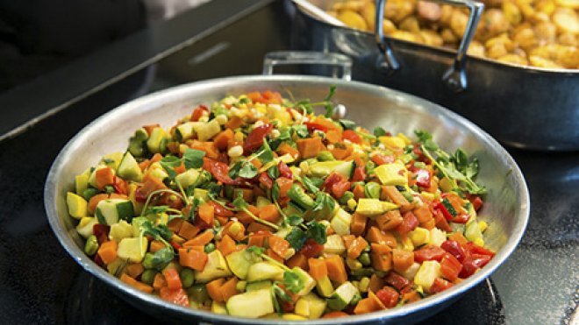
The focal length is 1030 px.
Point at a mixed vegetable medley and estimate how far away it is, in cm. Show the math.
Location: (283, 214)
Edge pixels: (69, 203), (483, 224)
Apparent size = √((483 - 69)² + (224 - 203)²) = 415 px
Physical size ≈ 29.1 cm
Depth = focal length × physical size / apparent size = 1030 × 29.1 / 415 = 72.2 cm
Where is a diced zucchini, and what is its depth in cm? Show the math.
Location: (251, 304)
Edge pixels: (227, 307), (273, 301)
Apparent size = √((273 - 227)² + (307 - 301)²) = 46 px
Physical size ≈ 2.9 cm
Depth = focal length × physical size / apparent size = 1030 × 2.9 / 46 = 64.9 cm
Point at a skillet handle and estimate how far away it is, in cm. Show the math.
Location: (308, 60)
Edge pixels: (263, 59), (351, 64)
Apparent size = √((351 - 263)² + (64 - 59)²) = 88 px
Physical size ≈ 8.3 cm
Depth = focal length × physical size / apparent size = 1030 × 8.3 / 88 = 97.1 cm
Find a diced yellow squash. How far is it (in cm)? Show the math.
Location: (392, 173)
Edge pixels: (374, 170), (407, 177)
Apparent size = √((407 - 374)² + (177 - 170)²) = 34 px
Physical size ≈ 2.5 cm
Depth = focal length × physical size / apparent size = 1030 × 2.5 / 34 = 75.7 cm
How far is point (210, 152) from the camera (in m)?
0.780
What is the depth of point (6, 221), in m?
0.832
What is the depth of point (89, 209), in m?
0.750
